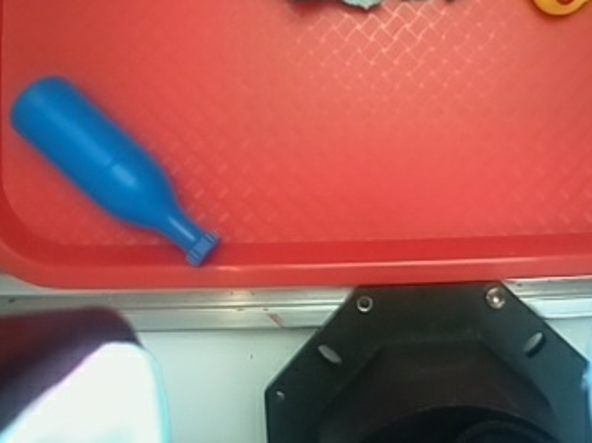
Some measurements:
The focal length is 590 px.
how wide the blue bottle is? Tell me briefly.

Probably around 3.1 centimetres.

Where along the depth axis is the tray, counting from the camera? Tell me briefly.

Roughly 28.2 centimetres.

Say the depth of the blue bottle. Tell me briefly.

About 25.6 centimetres from the camera.

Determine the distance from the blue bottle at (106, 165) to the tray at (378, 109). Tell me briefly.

Around 12.5 centimetres, point to point.

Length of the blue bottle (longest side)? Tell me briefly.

Somewhere around 11.2 centimetres.

